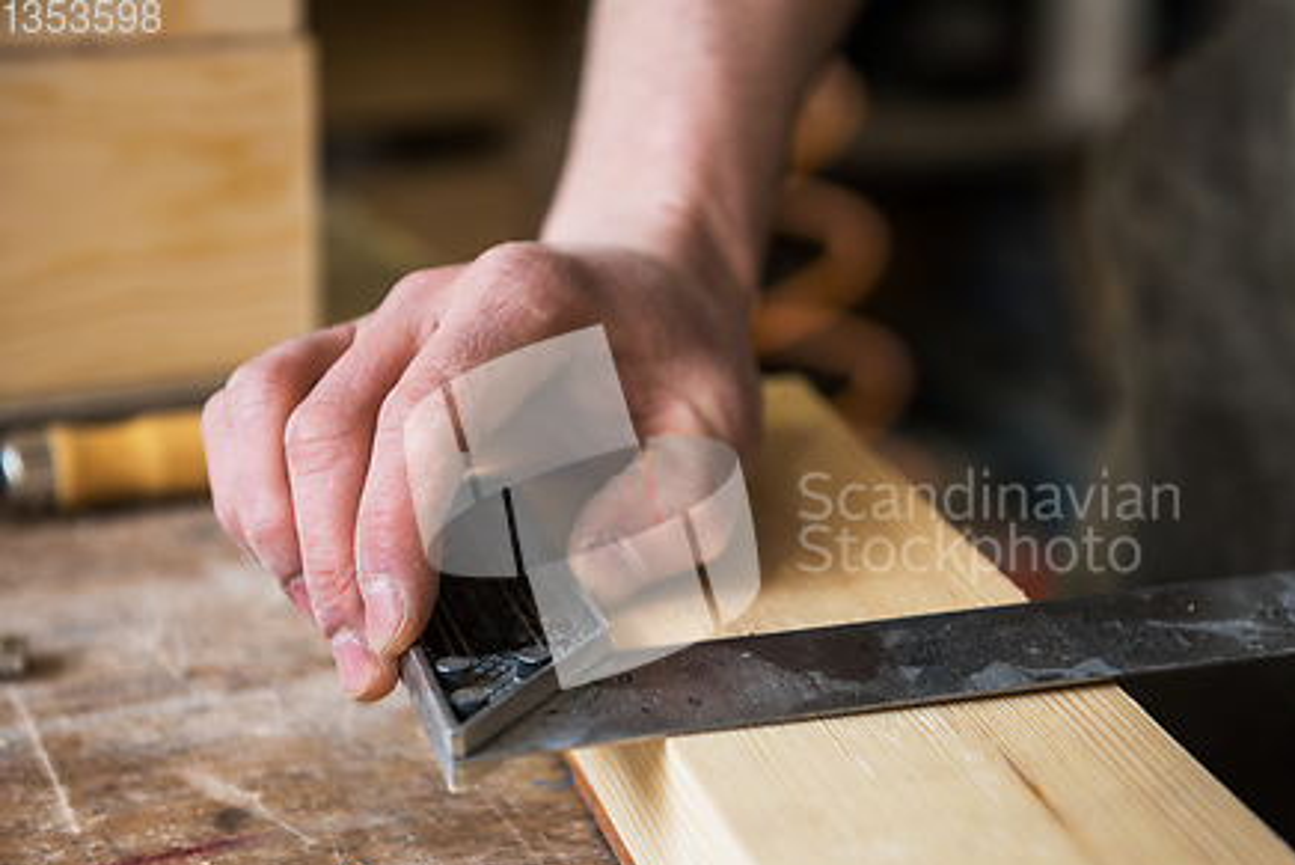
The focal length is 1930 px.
### How much is the distance from the pine plank located at (937, 804) to the wooden tool handle located at (129, 459)? A rough figure will do.
About 280 mm apart.

### Can you tell me whether the pine plank located at (937, 804) or the wooden tool handle is closer to the camera?
The pine plank is closer to the camera.

